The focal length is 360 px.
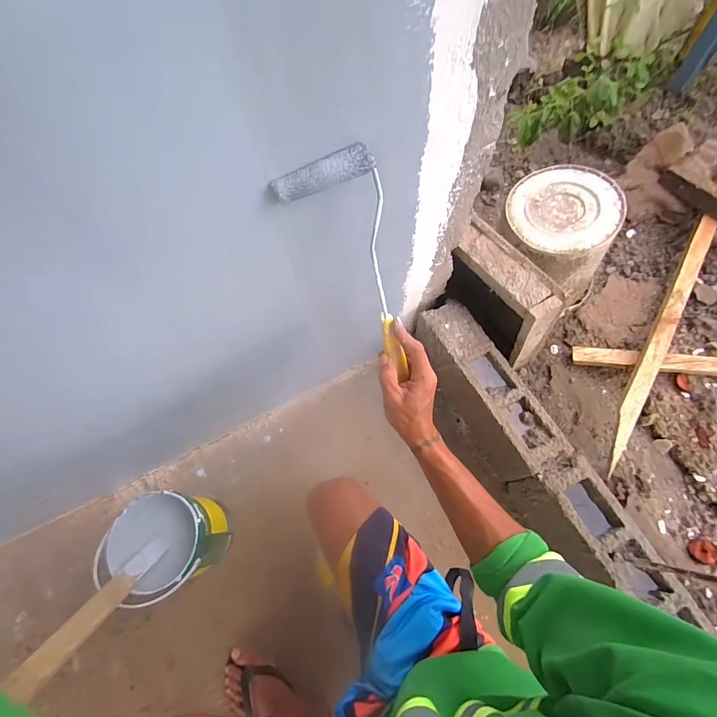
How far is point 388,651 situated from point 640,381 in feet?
2.723

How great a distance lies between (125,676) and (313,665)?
380 mm

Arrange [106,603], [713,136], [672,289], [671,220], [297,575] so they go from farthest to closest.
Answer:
[713,136]
[671,220]
[672,289]
[297,575]
[106,603]

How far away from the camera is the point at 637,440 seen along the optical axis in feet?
3.030

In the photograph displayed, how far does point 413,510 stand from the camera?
0.843m

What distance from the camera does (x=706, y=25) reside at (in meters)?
1.236

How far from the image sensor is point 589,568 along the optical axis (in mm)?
668

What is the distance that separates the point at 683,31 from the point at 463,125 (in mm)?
1812

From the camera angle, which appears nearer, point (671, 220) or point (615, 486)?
point (615, 486)

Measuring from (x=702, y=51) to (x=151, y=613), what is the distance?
89.02 inches

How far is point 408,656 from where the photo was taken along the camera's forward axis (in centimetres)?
49.0

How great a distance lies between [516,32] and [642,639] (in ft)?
1.822

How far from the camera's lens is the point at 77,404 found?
778mm

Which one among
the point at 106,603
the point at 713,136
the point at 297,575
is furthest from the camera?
the point at 713,136

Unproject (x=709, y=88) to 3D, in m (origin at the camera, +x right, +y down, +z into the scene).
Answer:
(1.239, -0.952, 1.361)

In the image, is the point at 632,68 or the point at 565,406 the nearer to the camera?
the point at 565,406

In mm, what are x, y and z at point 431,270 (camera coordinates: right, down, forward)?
(144, -172, 729)

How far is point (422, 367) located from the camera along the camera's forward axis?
44.5 centimetres

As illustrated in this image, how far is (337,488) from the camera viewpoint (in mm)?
587

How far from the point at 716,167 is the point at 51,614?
2.184m

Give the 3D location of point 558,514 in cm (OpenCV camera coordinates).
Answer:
(36.7, 28.9, 67.8)

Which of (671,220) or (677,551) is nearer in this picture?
(677,551)

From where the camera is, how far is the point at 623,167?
4.435 feet
